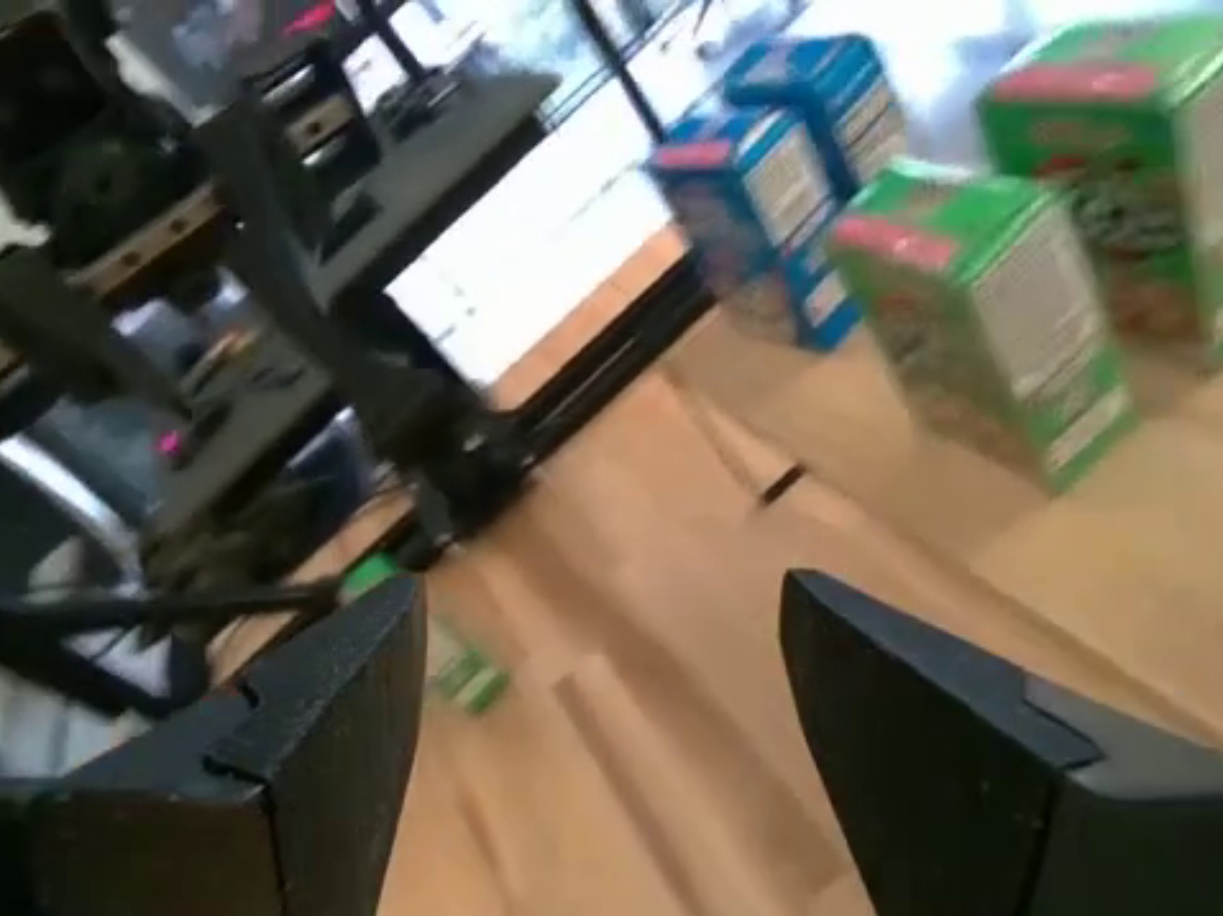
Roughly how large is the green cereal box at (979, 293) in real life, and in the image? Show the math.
True size ≈ 13.5 cm
Endpoints: (913, 162), (1075, 479)
Size in the image = √((1075 − 913)² + (479 − 162)²) = 356 px
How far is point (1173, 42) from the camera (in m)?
0.252
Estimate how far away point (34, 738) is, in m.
3.389
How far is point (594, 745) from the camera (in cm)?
55.8
